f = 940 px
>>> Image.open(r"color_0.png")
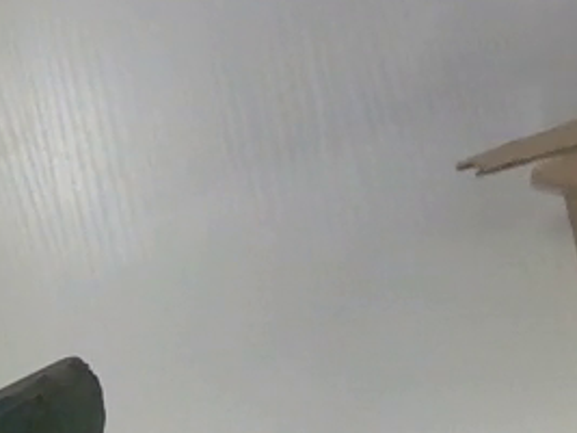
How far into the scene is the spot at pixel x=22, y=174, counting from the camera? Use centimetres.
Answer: Around 35.8 cm.
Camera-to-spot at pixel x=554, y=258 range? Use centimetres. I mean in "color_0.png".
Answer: About 33.0 cm from the camera.
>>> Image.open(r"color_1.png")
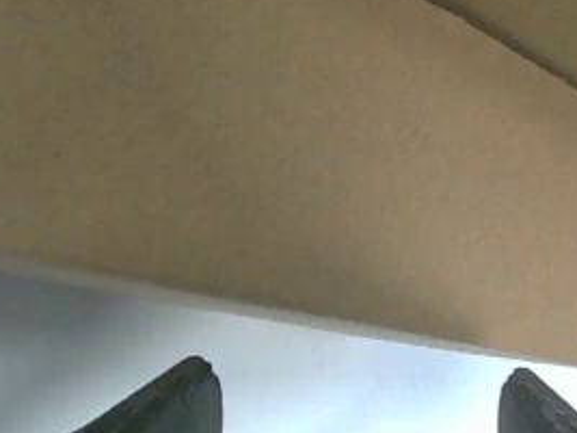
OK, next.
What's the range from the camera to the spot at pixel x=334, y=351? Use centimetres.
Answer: Approximately 25.0 cm.
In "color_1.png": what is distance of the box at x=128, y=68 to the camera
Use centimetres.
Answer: I'd estimate 10.3 cm.
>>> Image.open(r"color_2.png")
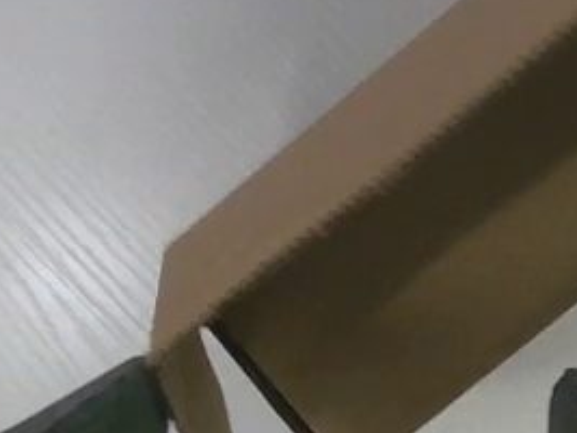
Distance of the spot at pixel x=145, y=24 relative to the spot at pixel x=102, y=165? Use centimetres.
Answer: Looks like 4.4 cm.
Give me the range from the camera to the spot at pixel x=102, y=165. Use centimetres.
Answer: It's 29.2 cm away.
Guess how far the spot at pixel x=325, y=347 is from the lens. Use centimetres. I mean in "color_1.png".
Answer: It's about 24.9 cm away.
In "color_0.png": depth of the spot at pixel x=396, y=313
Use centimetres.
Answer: Around 33.6 cm.
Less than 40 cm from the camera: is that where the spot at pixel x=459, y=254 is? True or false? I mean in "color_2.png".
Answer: True.
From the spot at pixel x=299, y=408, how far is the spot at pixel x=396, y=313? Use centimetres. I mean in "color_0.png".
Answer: That's roughly 4.9 cm.
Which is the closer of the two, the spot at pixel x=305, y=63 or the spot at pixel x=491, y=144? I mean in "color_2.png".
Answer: The spot at pixel x=491, y=144 is nearer the lens.
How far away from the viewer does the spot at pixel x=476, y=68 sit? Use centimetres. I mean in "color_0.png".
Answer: 34.1 cm, roughly.
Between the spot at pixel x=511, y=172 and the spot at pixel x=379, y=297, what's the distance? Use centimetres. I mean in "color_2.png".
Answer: That's roughly 3.2 cm.
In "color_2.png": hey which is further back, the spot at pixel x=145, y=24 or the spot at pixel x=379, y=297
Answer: the spot at pixel x=145, y=24
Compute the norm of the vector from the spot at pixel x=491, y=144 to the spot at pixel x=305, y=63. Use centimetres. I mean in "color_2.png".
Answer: Around 12.5 cm, point to point.
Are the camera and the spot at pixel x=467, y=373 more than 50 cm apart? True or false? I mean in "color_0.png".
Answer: False.
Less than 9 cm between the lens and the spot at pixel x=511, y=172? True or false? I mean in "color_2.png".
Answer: False.
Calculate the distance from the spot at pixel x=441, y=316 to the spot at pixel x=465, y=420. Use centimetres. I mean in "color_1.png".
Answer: Around 15.6 cm.
